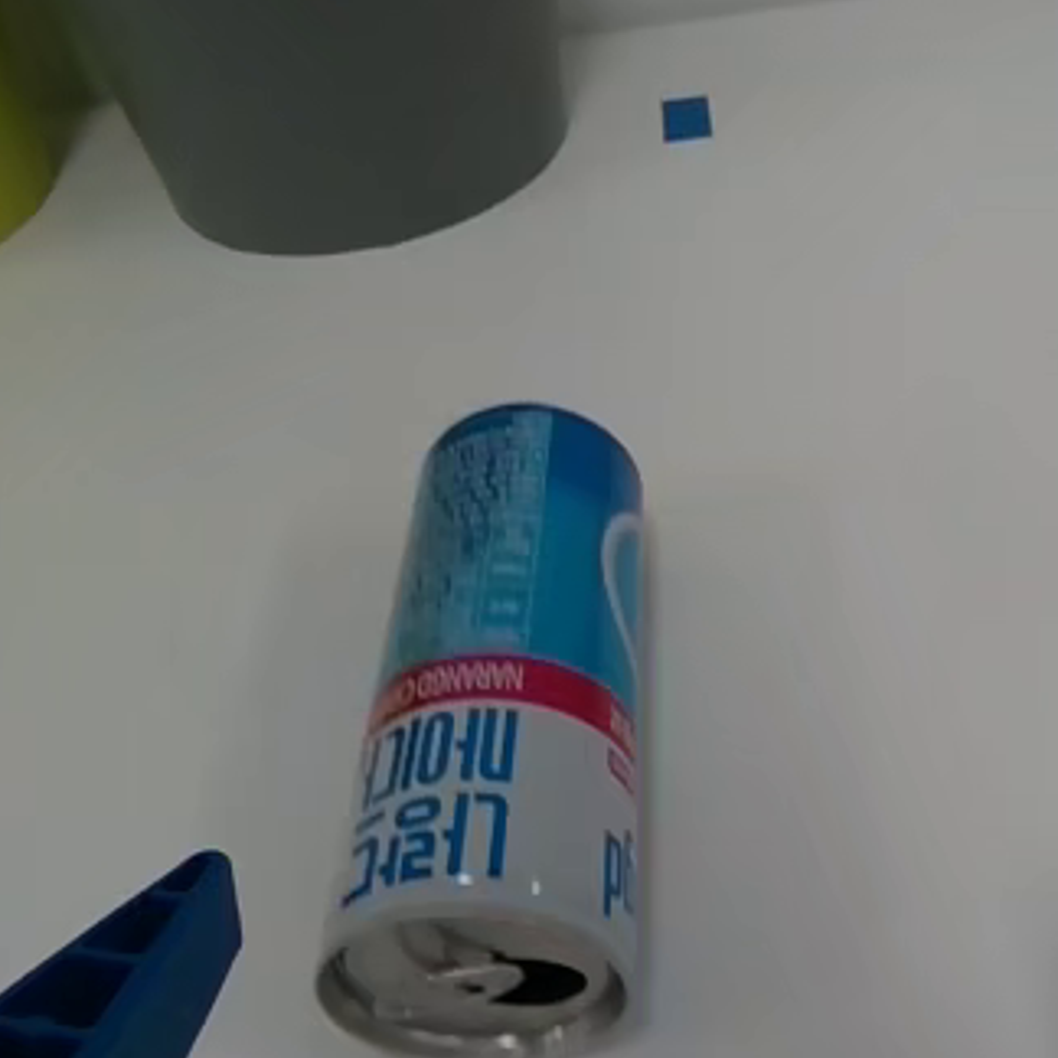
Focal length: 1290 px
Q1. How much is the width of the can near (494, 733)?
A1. 0.051 m

